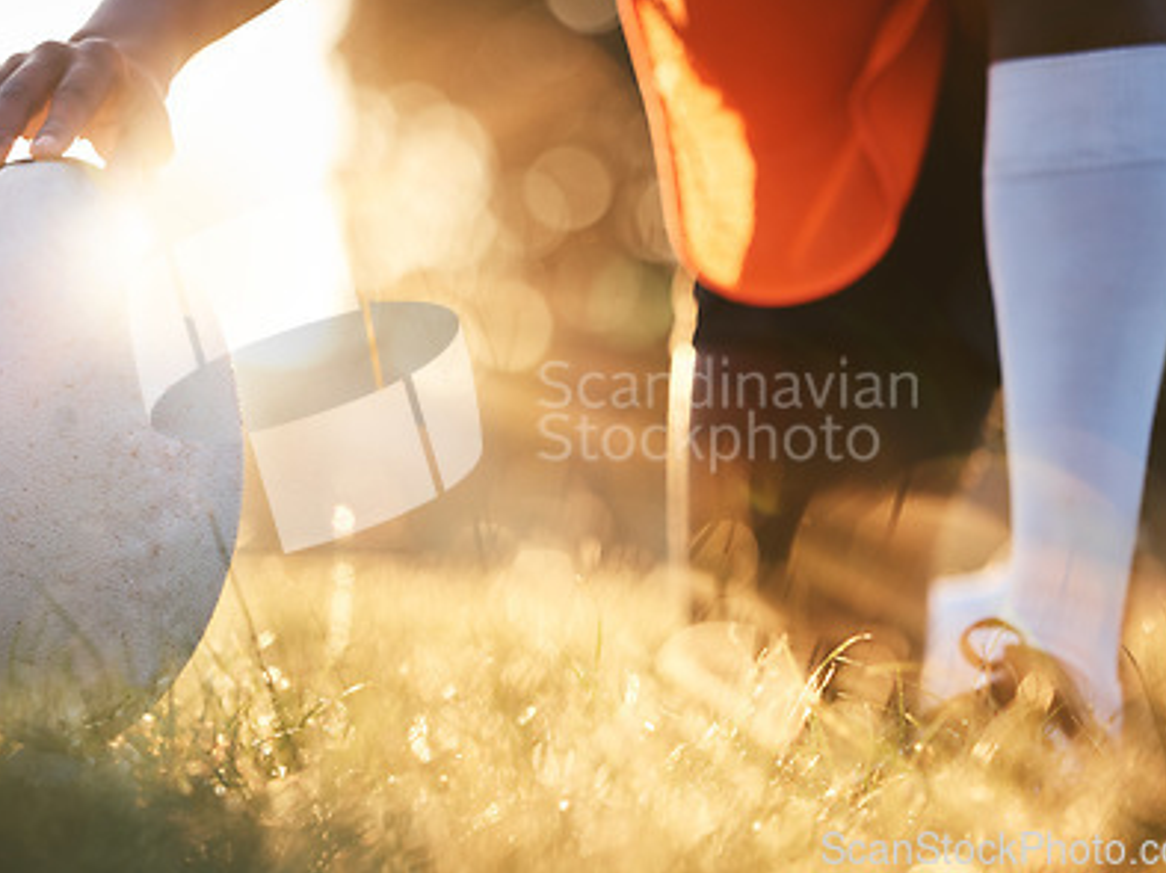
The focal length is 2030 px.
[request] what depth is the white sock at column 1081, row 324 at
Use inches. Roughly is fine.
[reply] about 39 in
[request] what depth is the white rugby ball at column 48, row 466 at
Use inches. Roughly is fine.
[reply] about 41 in
